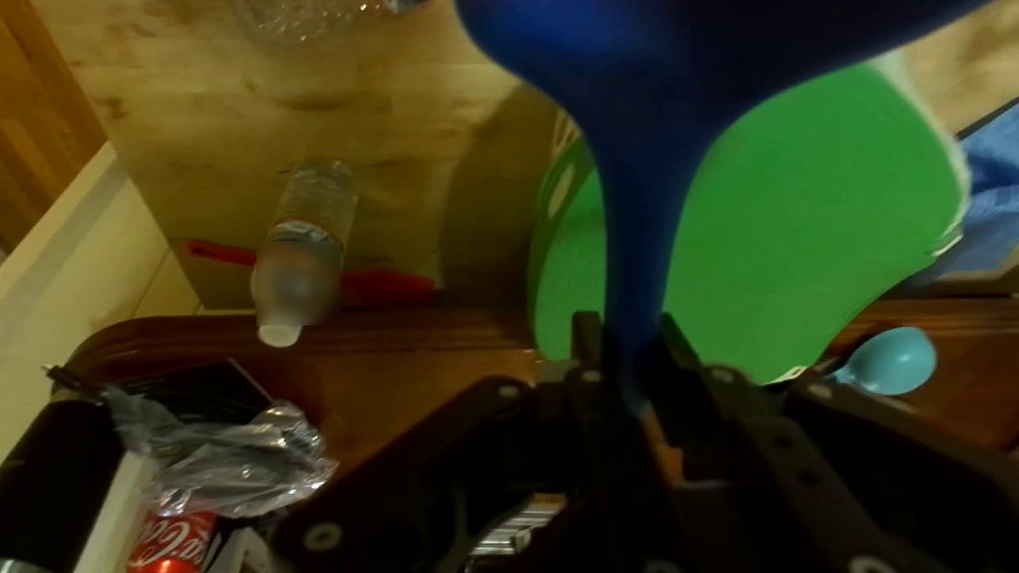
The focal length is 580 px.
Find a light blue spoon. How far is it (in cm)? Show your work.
Location: (892, 362)
Opposite edges: (866, 341), (899, 395)
Size in the image = sqrt((899 - 866)^2 + (395 - 341)^2) = 63 px
True size: about 5.9 cm
Depth = focal length * true size / size in the image = 580 * 5.9 / 63 = 54.3 cm
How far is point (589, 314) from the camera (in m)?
0.16
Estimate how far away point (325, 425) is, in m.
0.60
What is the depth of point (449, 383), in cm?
54.9
